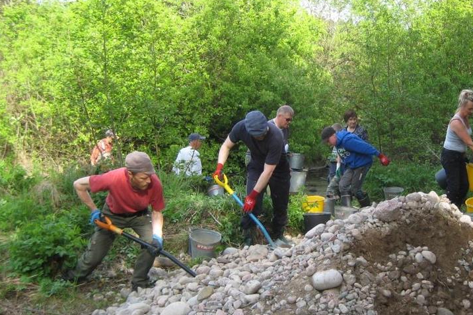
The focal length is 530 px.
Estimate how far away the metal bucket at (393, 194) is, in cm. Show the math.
Edges: (383, 193), (404, 191)
True size ≈ 32.8 cm
Apparent size = √((404 - 383)² + (193 - 191)²) = 21 px
Depth = focal length · true size / apparent size = 530 · 32.8 / 21 = 827.8 cm
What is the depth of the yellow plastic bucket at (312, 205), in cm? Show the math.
Edges: (302, 203), (324, 203)
True size ≈ 31.0 cm
Apparent size = 324 - 302 = 22 px
Depth = focal length · true size / apparent size = 530 · 31.0 / 22 = 746.8 cm
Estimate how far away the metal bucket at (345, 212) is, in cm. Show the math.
Edges: (334, 209), (357, 210)
True size ≈ 31.7 cm
Apparent size = √((357 - 334)² + (210 - 209)²) = 23 px
Depth = focal length · true size / apparent size = 530 · 31.7 / 23 = 730.5 cm
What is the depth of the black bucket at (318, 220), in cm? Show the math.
Edges: (303, 218), (331, 218)
True size ≈ 35.4 cm
Apparent size = 331 - 303 = 28 px
Depth = focal length · true size / apparent size = 530 · 35.4 / 28 = 670.1 cm
